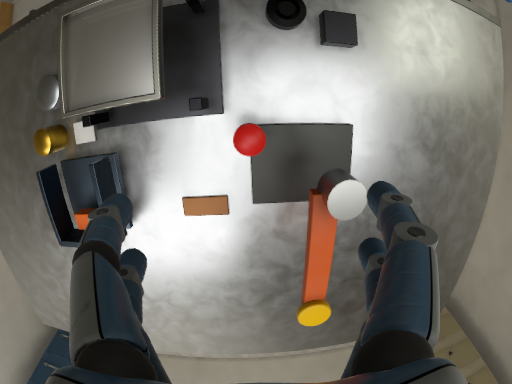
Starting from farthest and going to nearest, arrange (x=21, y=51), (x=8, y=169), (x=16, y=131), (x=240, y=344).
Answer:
(x=240, y=344) → (x=8, y=169) → (x=16, y=131) → (x=21, y=51)

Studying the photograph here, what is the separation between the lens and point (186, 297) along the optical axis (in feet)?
1.83

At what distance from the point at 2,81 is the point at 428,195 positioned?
1.09m

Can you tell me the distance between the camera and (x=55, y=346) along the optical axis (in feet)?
4.35

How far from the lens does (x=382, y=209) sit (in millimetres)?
104

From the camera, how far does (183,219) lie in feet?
1.56

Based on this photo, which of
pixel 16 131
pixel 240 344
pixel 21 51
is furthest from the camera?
pixel 240 344

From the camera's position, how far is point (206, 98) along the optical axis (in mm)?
340

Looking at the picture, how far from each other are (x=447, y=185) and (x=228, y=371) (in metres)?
2.24

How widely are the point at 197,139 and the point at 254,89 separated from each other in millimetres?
133

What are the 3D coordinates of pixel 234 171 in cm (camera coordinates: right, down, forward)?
(-3.9, -3.7, 44.4)

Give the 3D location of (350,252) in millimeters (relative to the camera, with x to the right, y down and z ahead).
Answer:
(216, 139, 521)

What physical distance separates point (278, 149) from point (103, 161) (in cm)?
30.2

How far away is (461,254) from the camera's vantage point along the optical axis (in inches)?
21.93

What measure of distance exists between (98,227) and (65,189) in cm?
51.7

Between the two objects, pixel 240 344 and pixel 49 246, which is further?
pixel 240 344

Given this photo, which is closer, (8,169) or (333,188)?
(333,188)

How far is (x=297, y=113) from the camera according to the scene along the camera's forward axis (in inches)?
16.10

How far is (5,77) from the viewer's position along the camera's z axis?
1.076 ft

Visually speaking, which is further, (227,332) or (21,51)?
(227,332)

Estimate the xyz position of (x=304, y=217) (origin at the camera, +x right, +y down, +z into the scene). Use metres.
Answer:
(0.097, 0.051, 0.483)

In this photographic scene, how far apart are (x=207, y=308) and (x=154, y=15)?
614 mm

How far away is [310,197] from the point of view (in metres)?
0.30
